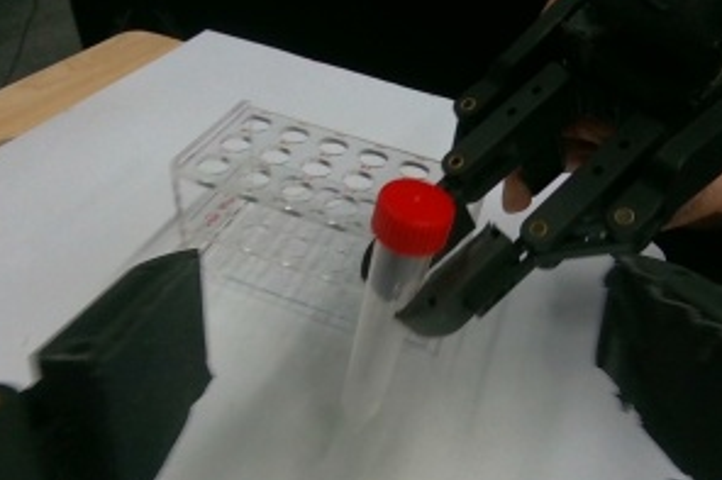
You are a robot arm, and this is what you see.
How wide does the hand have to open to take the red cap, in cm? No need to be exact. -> About 2 centimeters.
